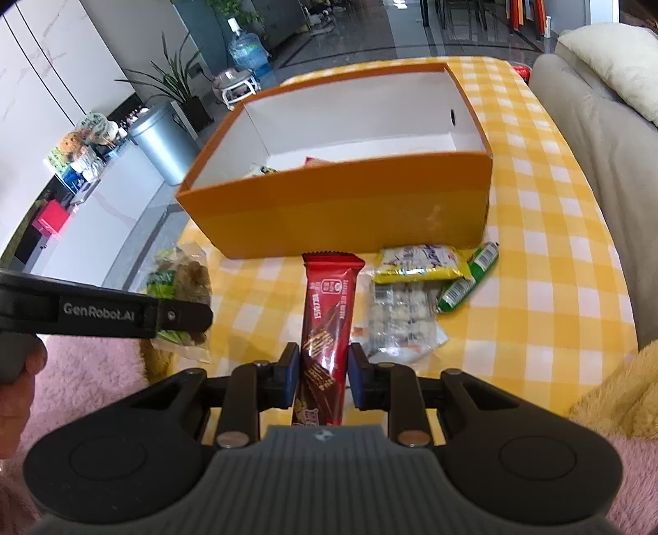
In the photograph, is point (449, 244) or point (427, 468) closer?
point (427, 468)

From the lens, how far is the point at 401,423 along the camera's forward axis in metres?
0.063

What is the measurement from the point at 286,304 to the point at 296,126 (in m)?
0.272

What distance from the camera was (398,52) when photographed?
5.542 ft

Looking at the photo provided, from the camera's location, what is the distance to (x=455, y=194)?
0.749 ft

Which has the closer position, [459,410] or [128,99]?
[459,410]

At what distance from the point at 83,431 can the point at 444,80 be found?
1.440 ft

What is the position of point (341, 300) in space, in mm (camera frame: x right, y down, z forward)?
(8, 11, 144)

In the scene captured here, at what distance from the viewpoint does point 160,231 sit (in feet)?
3.927

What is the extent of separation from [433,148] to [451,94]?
0.084 meters

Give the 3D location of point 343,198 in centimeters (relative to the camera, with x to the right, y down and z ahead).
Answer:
(1.5, -6.6, 25.3)

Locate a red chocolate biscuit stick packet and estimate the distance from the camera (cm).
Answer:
(329,313), 14.2 cm

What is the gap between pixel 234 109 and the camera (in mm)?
368

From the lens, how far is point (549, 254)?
0.247 m

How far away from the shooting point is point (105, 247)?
1172mm

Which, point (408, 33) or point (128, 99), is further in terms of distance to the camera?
point (408, 33)

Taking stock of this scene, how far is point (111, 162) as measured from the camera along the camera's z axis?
3.898ft

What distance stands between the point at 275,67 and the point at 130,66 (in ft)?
4.032

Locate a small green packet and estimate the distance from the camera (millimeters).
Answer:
(469,284), 241 millimeters

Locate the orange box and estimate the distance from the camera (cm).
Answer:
(341, 206), 26.1 cm
